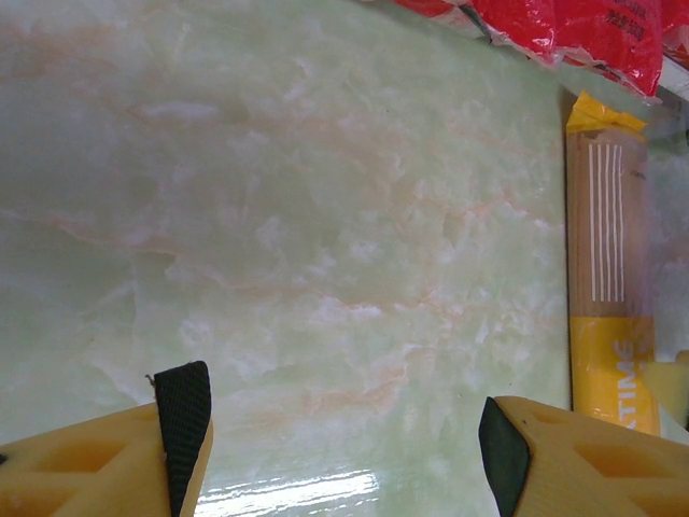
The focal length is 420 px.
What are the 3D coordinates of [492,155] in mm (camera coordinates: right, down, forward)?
(94, -65, 268)

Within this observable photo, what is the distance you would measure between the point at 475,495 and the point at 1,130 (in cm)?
28.3

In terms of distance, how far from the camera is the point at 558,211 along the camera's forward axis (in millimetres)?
298

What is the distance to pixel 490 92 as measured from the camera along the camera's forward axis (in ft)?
0.889

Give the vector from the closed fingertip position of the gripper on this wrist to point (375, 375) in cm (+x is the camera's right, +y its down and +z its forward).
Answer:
(1.4, 2.9, 11.8)

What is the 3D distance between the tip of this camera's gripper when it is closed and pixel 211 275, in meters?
0.102

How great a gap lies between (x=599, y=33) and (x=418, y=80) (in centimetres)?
9.1

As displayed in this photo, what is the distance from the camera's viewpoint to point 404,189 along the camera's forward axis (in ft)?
0.757

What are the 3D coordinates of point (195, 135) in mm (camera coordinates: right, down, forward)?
(-63, -52, 178)

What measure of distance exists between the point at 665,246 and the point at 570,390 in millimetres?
183

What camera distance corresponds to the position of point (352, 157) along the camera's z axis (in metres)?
0.216

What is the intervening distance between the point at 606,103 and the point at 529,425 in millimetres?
356

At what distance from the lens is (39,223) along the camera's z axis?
149 mm

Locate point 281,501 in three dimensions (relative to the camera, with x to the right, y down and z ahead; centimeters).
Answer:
(-2.8, 10.7, 18.5)

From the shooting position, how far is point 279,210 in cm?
19.4

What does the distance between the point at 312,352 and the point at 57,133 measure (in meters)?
0.135

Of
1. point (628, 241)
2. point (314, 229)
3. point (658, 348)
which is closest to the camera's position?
point (314, 229)

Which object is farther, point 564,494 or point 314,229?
point 314,229

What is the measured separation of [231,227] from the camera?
18.3 cm

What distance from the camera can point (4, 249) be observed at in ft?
0.471

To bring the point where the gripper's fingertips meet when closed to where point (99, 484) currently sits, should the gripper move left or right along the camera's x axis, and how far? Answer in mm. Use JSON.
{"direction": "left", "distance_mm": 34}

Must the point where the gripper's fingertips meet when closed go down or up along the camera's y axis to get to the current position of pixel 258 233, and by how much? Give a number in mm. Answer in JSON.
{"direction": "up", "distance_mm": 41}

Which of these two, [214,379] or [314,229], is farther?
[314,229]

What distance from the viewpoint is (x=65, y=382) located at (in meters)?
0.149

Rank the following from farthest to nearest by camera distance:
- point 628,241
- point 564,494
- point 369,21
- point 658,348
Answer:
1. point 658,348
2. point 628,241
3. point 369,21
4. point 564,494

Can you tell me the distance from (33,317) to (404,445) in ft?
0.576

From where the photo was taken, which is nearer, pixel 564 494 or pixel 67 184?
pixel 564 494
